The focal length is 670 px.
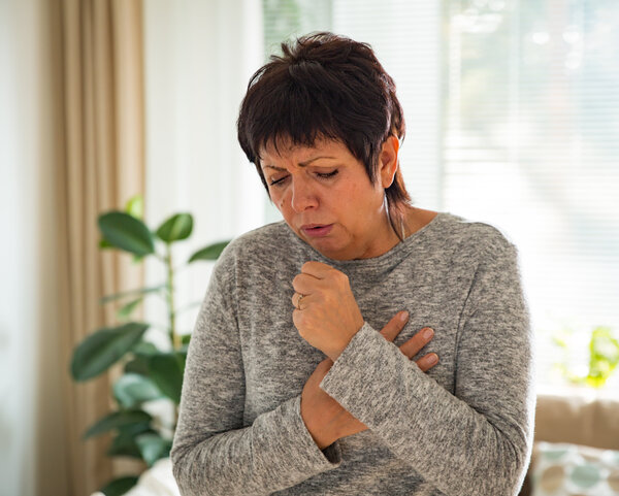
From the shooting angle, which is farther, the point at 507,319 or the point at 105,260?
the point at 105,260

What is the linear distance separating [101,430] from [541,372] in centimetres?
163

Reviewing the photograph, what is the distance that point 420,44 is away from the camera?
2527 mm

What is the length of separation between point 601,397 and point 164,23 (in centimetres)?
207

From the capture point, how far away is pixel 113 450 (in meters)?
2.36

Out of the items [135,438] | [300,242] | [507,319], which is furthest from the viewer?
[135,438]

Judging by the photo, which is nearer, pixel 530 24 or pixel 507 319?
pixel 507 319

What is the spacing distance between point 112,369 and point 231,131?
1079mm

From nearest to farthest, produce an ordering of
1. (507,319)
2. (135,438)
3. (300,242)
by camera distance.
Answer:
(507,319) < (300,242) < (135,438)

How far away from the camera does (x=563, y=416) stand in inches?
79.2

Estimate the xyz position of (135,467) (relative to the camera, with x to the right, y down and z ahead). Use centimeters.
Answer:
(-71, 89, 270)

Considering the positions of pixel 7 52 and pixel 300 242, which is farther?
pixel 7 52

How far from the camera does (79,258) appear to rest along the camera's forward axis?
8.80 feet

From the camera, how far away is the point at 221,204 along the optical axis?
2.65 metres

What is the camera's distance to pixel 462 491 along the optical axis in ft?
2.95

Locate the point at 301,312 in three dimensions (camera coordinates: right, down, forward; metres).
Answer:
(-0.01, 0.09, 0.95)

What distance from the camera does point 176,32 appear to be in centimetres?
262

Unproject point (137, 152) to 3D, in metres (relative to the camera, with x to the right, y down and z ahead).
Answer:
(-0.70, -0.39, 2.69)

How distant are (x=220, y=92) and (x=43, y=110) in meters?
0.68

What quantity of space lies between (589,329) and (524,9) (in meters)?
1.19

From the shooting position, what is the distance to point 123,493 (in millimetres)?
2324

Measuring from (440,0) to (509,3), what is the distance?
0.82 ft

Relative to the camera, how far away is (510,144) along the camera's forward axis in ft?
8.18
